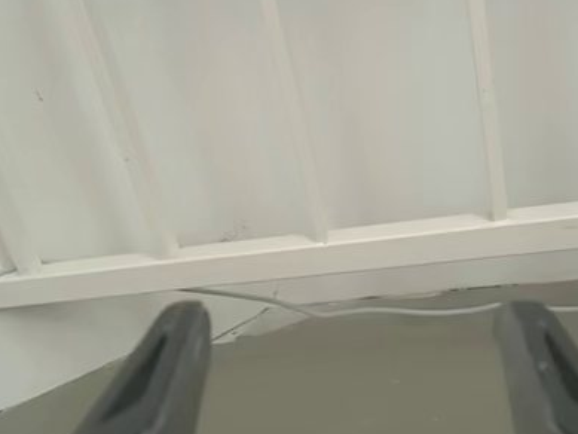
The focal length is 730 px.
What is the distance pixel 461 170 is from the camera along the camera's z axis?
3.319 feet

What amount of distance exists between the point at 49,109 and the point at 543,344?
0.930 meters

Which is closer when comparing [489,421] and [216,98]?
[489,421]

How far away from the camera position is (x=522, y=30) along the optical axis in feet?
3.019

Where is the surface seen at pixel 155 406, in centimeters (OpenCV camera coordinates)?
(-1.6, 2.3, 8.8)

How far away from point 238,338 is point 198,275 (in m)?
0.218

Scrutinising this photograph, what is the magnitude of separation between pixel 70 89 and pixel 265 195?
0.303 meters

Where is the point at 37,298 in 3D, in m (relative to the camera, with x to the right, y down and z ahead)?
(-0.314, 0.103, 0.925)

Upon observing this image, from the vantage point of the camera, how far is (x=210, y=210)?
1.093m

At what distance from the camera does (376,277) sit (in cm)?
103.7

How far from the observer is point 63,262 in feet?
3.233

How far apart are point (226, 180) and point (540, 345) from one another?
0.994m

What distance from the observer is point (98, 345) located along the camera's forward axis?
1.052m

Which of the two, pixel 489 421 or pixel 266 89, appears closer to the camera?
pixel 489 421

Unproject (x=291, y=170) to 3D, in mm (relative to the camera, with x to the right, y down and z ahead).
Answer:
(6, -66, 1055)

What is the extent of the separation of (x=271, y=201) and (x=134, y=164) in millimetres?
281

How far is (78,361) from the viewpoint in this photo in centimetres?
104.2

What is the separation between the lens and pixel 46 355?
101.7cm

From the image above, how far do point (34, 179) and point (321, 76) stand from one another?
15.77 inches

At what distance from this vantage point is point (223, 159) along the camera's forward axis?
106.8 centimetres
